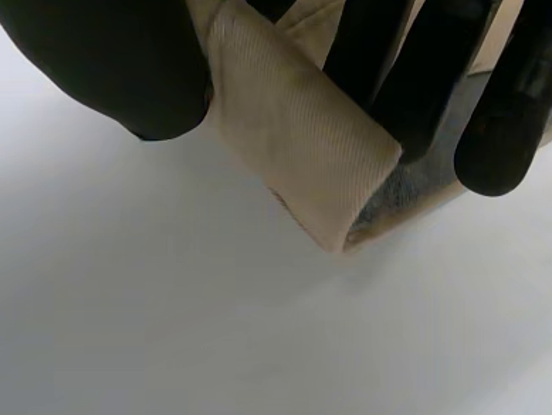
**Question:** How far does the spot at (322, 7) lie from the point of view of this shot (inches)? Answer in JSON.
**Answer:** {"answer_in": 7.8}

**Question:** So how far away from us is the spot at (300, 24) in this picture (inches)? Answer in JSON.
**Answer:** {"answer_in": 7.7}

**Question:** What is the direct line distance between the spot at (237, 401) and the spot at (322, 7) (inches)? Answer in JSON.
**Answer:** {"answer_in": 5.3}

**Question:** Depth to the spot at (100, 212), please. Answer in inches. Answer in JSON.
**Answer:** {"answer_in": 7.1}

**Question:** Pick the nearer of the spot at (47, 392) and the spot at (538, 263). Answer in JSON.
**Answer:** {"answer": "spot at (47, 392)"}

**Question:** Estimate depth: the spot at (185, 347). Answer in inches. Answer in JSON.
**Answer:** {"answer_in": 6.9}

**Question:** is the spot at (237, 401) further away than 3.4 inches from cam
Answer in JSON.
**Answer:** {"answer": true}

